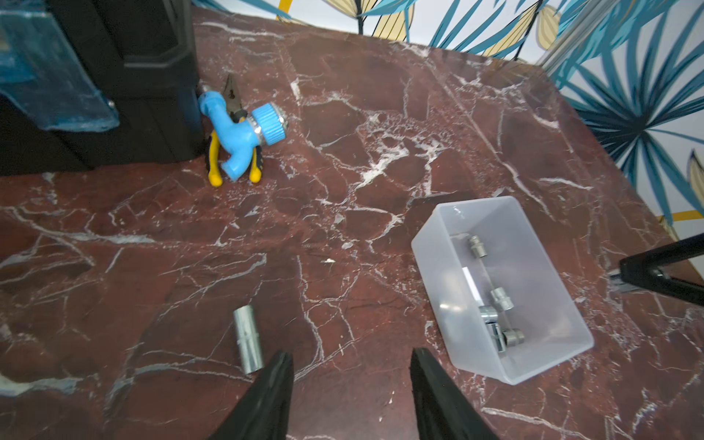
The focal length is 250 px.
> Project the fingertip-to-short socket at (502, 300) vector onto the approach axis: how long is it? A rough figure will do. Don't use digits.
Fourteen centimetres
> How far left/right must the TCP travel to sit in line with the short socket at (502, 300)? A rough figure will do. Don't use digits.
Right by seventeen centimetres
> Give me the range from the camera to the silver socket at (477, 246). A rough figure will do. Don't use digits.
Thirty centimetres
